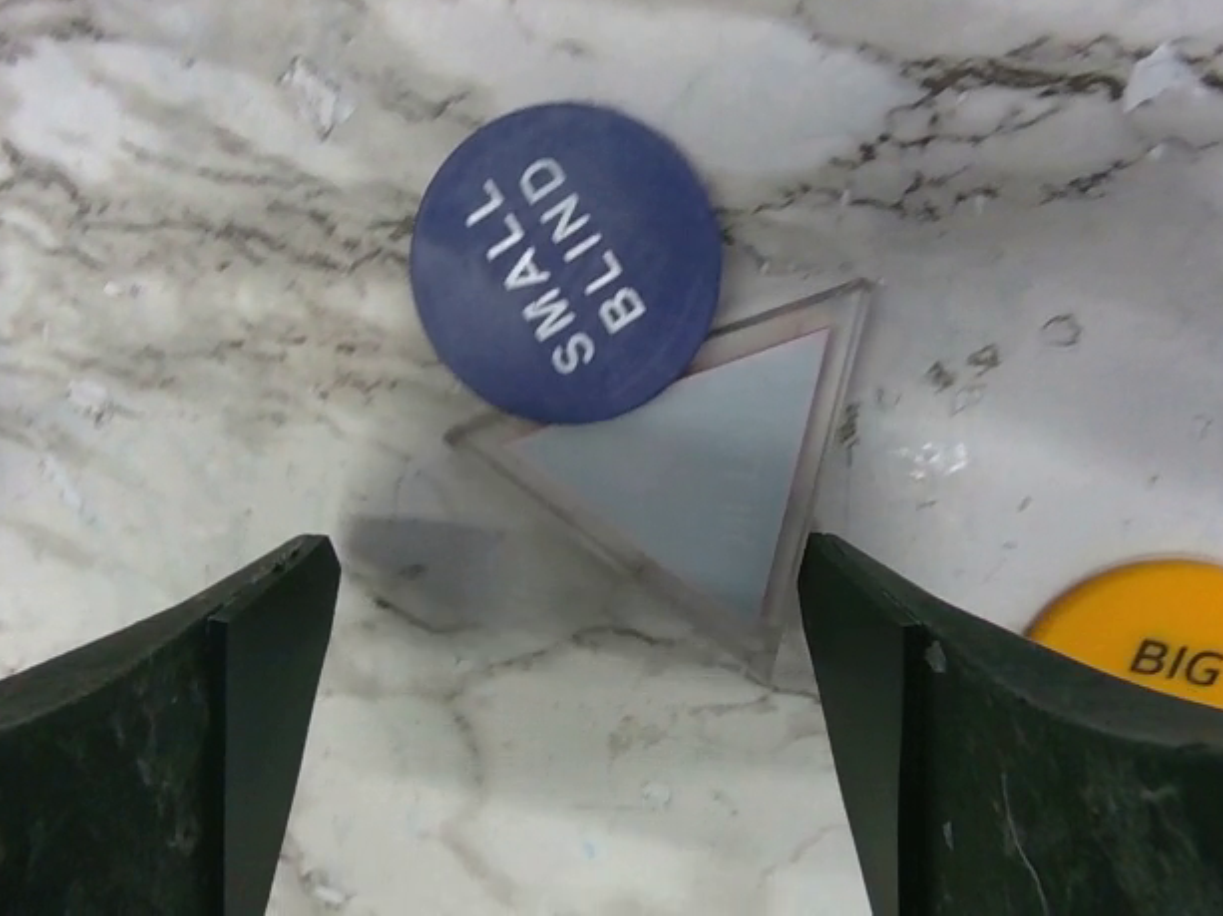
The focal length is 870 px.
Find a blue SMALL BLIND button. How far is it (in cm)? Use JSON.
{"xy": [563, 258], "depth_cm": 13.1}
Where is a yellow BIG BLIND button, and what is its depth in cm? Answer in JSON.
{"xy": [1176, 625], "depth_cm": 14.8}
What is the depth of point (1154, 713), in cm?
7.0
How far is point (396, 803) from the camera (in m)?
0.18
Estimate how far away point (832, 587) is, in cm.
12.7
